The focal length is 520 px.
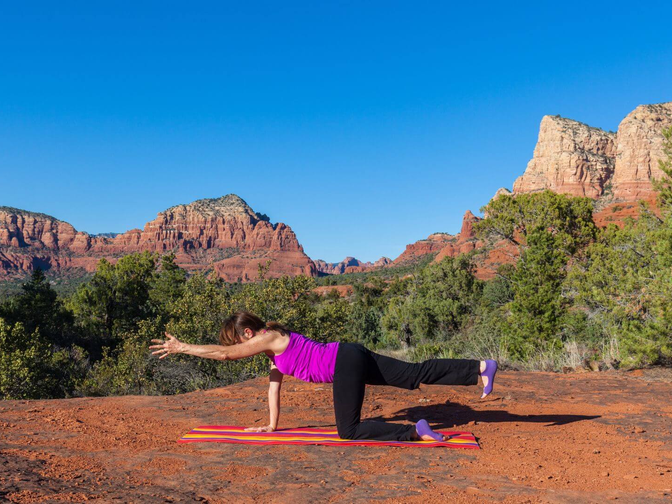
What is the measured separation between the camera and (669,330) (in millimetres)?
9638

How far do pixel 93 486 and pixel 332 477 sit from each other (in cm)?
165

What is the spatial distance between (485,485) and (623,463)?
4.69ft

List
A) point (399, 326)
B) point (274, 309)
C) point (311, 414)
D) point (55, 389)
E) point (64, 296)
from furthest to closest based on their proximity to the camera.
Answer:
point (64, 296) > point (399, 326) > point (55, 389) > point (274, 309) > point (311, 414)

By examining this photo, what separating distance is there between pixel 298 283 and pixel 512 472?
13.6 metres

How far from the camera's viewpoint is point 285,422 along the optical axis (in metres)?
5.82

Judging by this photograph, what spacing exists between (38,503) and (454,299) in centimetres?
2843

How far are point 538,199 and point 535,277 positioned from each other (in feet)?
31.3

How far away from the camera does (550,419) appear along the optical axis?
20.0 ft

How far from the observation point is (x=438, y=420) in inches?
236

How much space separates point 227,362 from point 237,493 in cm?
1173

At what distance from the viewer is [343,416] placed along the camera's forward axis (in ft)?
15.7

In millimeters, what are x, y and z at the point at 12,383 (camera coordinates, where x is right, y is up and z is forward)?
(-10503, -4272, 16739)

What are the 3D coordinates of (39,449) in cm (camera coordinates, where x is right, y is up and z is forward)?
(-245, -163, 426)

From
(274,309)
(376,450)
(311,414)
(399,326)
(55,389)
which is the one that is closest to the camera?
(376,450)

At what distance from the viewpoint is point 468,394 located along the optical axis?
24.8ft

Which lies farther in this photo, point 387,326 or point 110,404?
point 387,326

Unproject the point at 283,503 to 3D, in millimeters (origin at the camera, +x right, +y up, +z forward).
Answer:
(-340, -1610, 3334)

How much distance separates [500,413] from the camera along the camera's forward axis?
253 inches

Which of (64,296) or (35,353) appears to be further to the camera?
(64,296)

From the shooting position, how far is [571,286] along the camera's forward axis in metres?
19.1

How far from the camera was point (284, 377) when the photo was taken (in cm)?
893

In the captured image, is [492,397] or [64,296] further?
[64,296]
